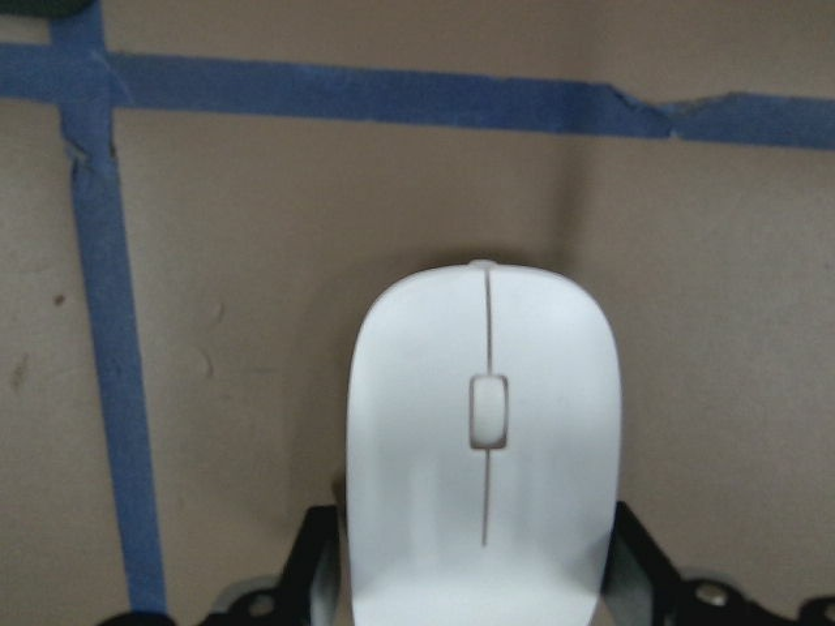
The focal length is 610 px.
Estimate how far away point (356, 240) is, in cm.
12.9
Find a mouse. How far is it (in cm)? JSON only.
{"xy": [485, 384], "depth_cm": 12.0}
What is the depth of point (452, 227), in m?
0.129
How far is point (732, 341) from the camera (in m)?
0.141
